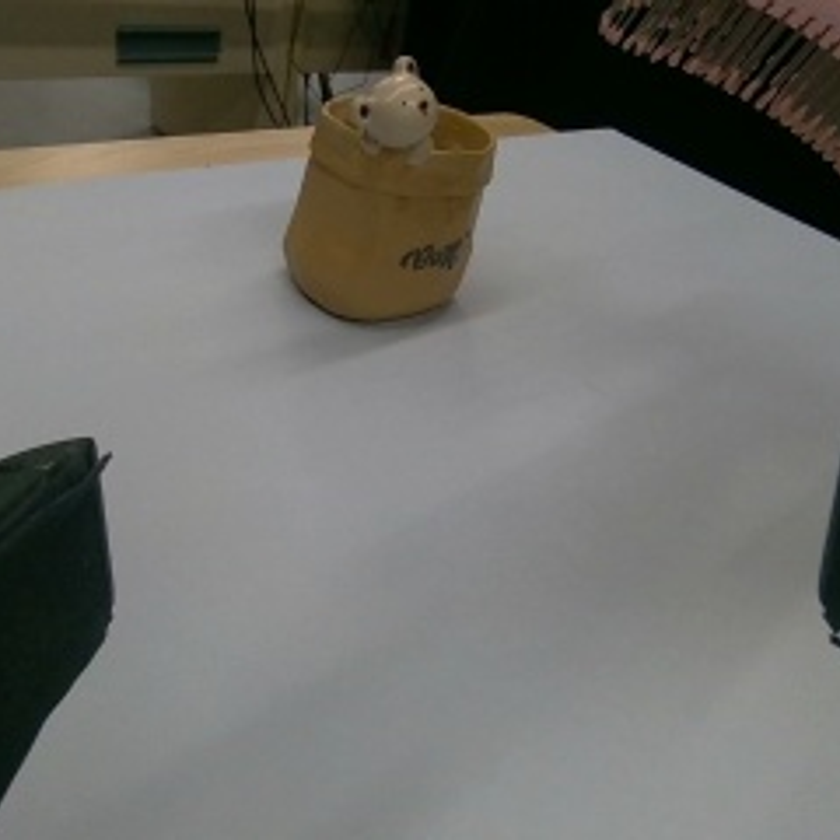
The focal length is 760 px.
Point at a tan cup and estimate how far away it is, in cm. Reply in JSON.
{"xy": [376, 243], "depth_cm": 30.9}
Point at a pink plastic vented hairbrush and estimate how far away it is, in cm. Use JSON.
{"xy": [820, 61], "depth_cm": 19.8}
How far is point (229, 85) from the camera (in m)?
1.730
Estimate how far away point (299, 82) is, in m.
1.671
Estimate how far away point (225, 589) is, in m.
0.212
